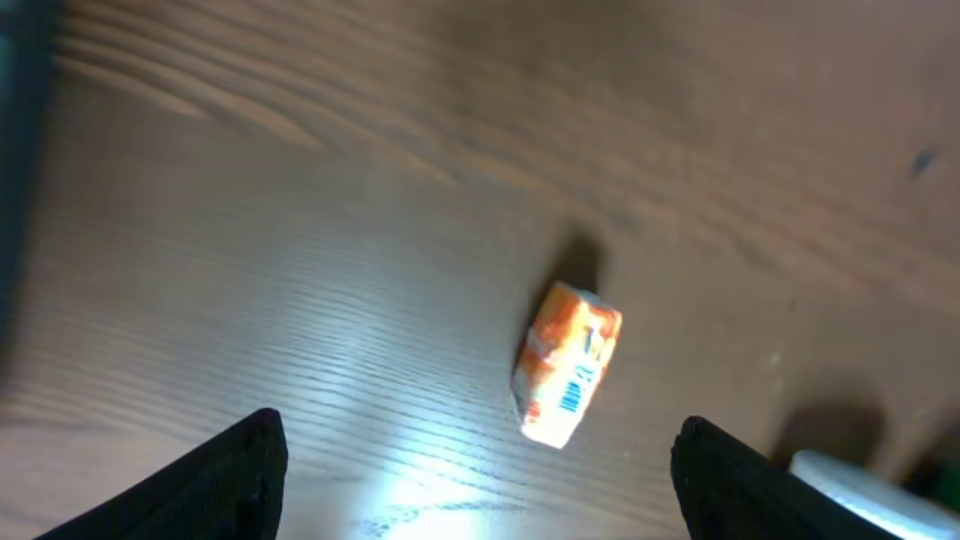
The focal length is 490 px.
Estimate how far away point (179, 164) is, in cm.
25.4
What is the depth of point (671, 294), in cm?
28.8
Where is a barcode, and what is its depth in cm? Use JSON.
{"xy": [572, 396], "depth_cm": 23.8}
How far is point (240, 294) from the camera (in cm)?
26.7
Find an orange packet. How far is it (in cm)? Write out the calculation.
Pixel: (575, 332)
Edges: (525, 434), (594, 296)
Size in pixels = √((594 − 525)² + (434 − 296)²) = 154 px
Physical size ≈ 7.6 cm
Distance from the camera = focal length × physical size / size in pixels = 490 × 7.6 / 154 = 24.2 cm
